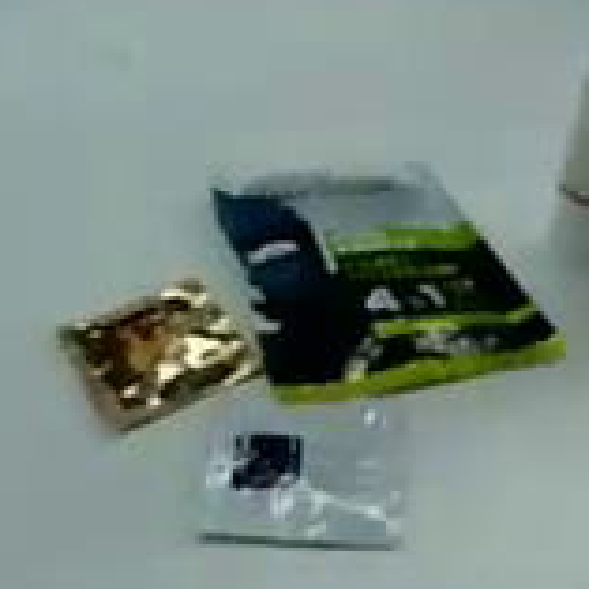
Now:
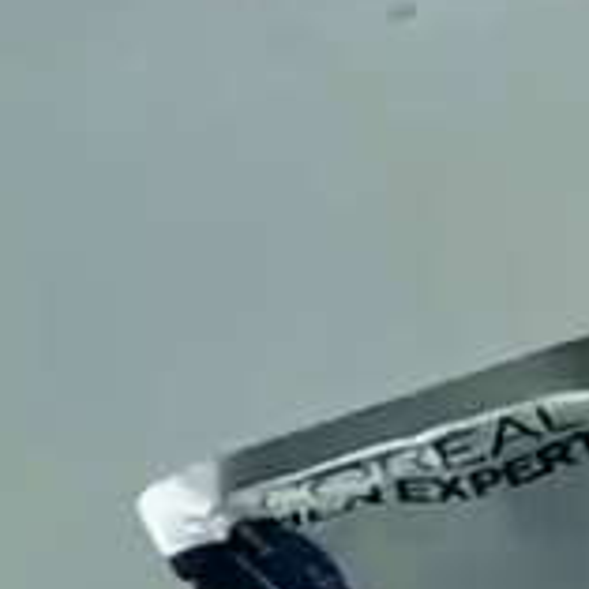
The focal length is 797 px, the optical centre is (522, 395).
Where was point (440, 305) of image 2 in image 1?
[210, 172]
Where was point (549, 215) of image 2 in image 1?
[268, 138]
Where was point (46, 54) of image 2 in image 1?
out of view
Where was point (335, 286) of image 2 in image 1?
[153, 165]
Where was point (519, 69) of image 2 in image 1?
[253, 77]
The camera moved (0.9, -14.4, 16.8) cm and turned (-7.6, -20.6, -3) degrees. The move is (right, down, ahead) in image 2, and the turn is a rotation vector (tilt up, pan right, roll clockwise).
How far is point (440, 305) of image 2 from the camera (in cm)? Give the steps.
Match in image 1: (210, 172)
Lens distortion: too large to triangulate
Depth by eye: about 21.6 cm
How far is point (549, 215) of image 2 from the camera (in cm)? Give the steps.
Match in image 1: (268, 138)
Lens distortion: too large to triangulate
Depth by eye: about 23.8 cm
